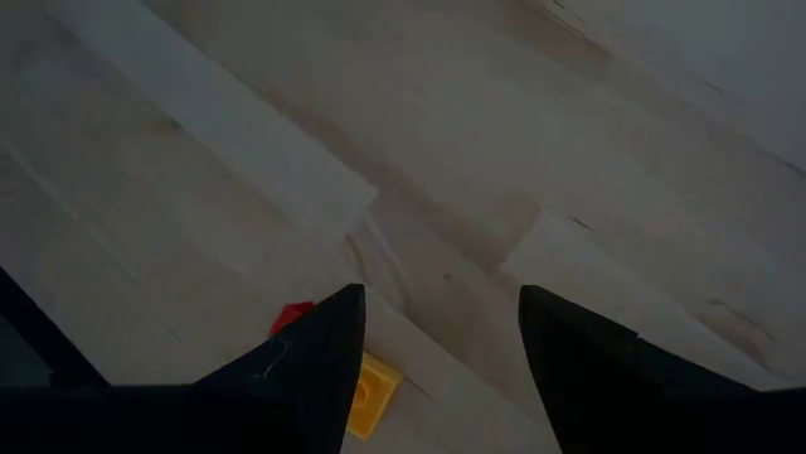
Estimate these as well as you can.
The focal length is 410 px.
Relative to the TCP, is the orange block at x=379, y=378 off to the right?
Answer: no
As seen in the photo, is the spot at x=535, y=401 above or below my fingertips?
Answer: below
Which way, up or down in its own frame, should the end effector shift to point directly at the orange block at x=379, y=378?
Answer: down
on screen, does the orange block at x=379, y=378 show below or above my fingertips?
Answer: below
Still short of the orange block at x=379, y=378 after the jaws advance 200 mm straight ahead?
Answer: no
